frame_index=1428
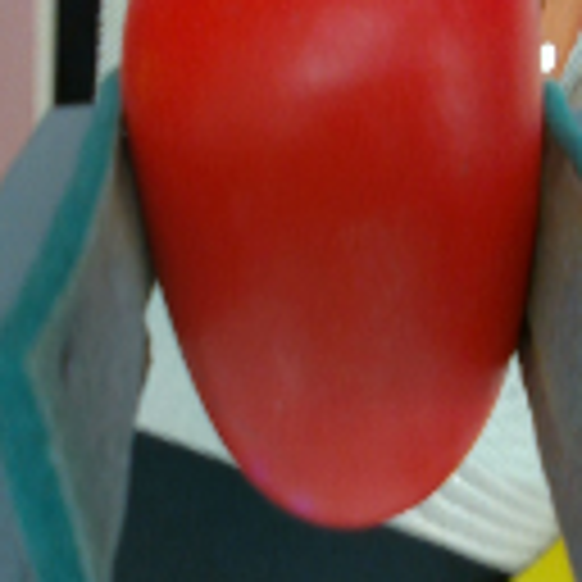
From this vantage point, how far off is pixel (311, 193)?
Looking through the camera, pixel (311, 193) is about 5.7 centimeters away.
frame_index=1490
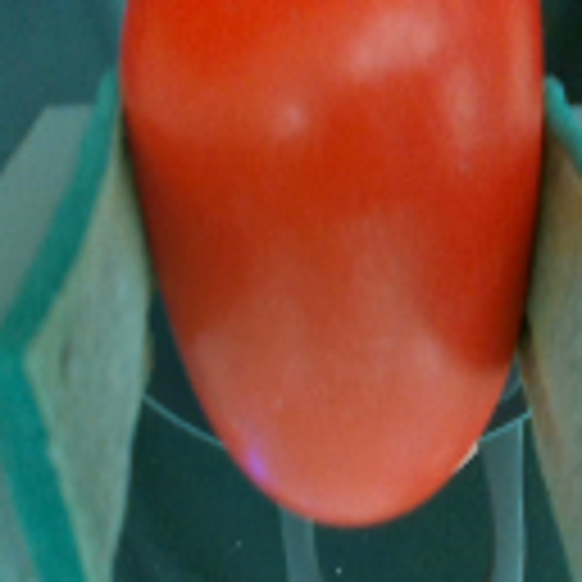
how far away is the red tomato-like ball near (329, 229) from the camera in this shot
The red tomato-like ball near (329, 229) has a depth from the camera of 6.0 centimeters.
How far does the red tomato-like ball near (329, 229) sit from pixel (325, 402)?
The actual distance between pixel (325, 402) and the red tomato-like ball near (329, 229) is close to 1.8 centimeters.
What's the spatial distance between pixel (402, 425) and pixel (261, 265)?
The Euclidean distance from pixel (402, 425) to pixel (261, 265) measures 2.5 centimeters.
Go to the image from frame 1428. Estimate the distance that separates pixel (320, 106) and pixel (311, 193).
The distance separating pixel (320, 106) and pixel (311, 193) is roughly 0.7 centimeters.
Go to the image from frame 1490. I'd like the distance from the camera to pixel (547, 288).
Measured from the camera, pixel (547, 288) is 6.9 centimeters away.
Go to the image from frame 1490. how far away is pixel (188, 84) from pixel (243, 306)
The distance of pixel (243, 306) from pixel (188, 84) is about 2.0 centimeters.
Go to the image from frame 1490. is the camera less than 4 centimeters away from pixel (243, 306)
Nope
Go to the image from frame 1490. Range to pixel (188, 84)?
In camera coordinates, pixel (188, 84) has a depth of 5.8 centimeters.
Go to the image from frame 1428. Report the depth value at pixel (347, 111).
Pixel (347, 111) is at a depth of 5.4 centimeters.
